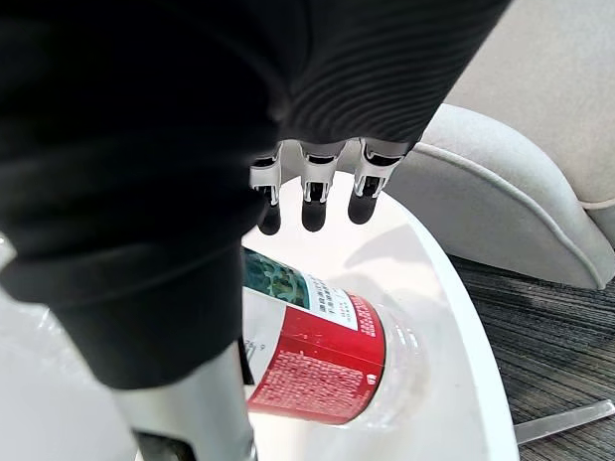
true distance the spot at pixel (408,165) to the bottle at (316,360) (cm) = 20.9
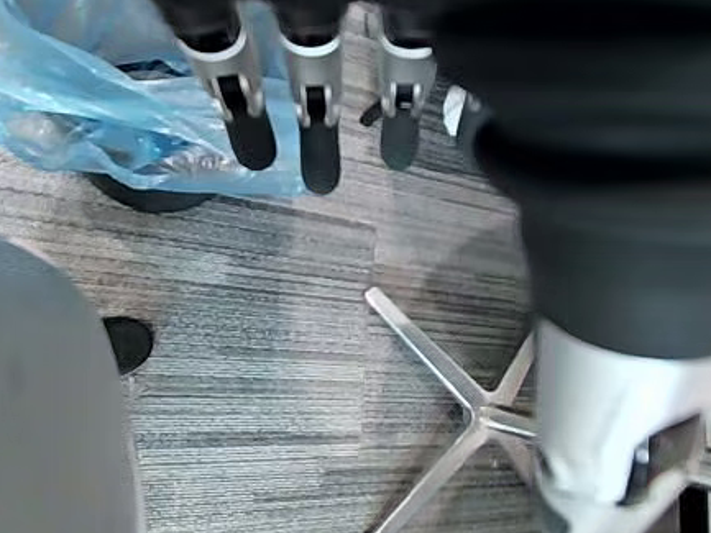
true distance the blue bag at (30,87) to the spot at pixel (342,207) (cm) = 43.5
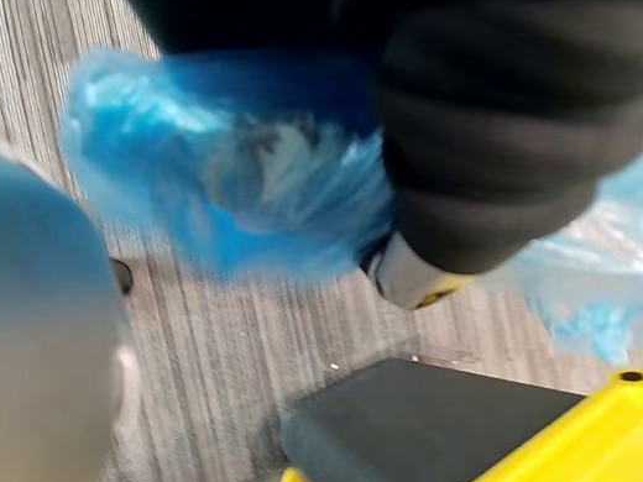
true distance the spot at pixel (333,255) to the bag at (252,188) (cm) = 3.0
